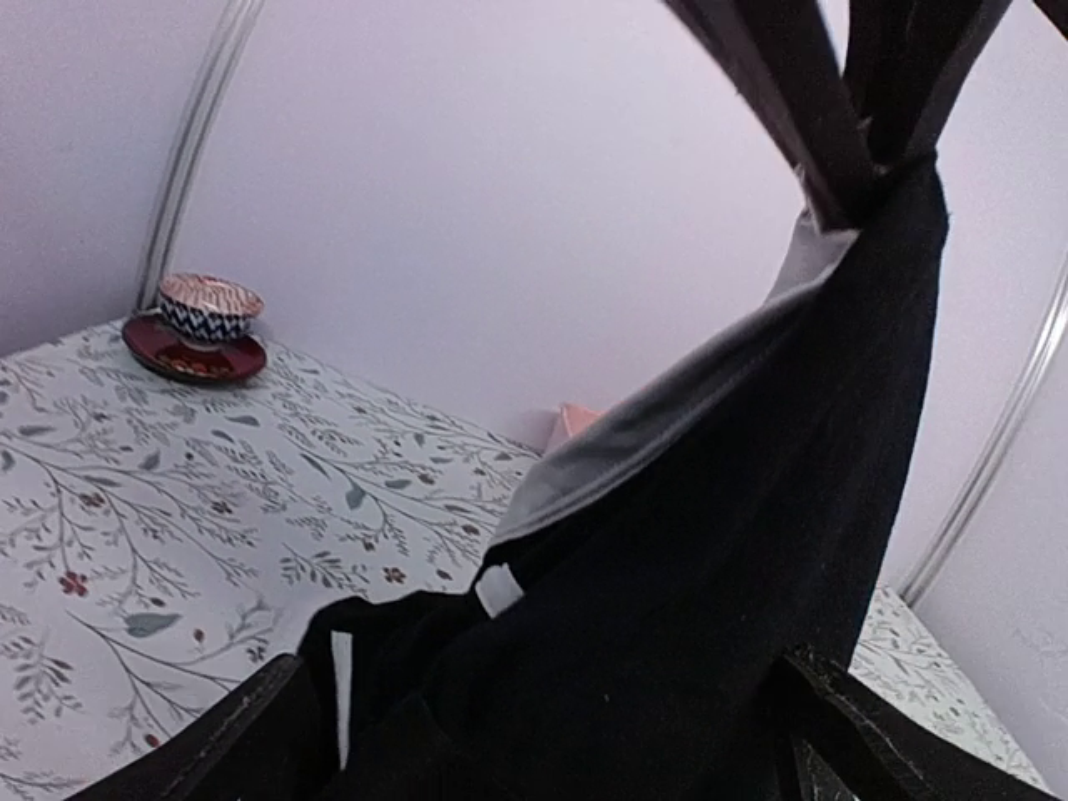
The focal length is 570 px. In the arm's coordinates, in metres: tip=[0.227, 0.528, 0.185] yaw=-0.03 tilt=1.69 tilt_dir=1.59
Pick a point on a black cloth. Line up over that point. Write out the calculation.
Black cloth: at (664, 700)
Going straight down, the gripper lands at: (544, 686)
Offset right in the picture ~ 0.015 m
Offset up in the picture ~ -0.013 m
Picture right, in the arm's axes = (cos(yaw), sin(yaw)) = (cos(-0.03), sin(-0.03)) = (1.000, -0.030)
Picture up, in the arm's axes = (-sin(yaw), cos(yaw)) = (0.030, 1.000)
Move = offset right * picture right + offset up * picture up = 0.015 * (1.000, -0.030) + (-0.013) * (0.030, 1.000) = (0.015, -0.013) m
Goal = tip + move = (0.227, 0.528) + (0.015, -0.013) = (0.242, 0.515) m
Length of the move = sqrt(0.015**2 + (-0.013)**2) = 0.01985 m
Lined up before the move (within 0.02 m)? 0.01985 < 0.02, so yes
